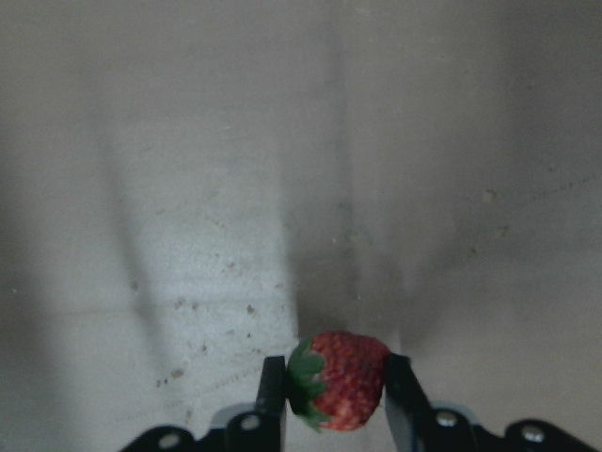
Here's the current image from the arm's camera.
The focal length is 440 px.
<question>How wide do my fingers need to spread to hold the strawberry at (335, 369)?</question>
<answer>0.033 m</answer>
